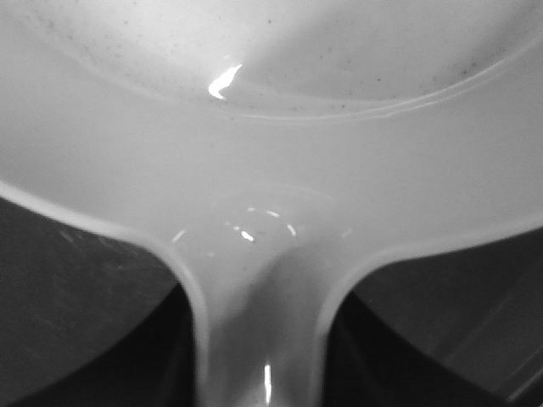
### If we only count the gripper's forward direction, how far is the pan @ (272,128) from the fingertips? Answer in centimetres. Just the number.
2.5

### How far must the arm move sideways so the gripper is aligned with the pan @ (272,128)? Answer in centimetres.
right by 0.4

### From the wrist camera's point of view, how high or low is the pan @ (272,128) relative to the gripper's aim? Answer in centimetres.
up by 4.1

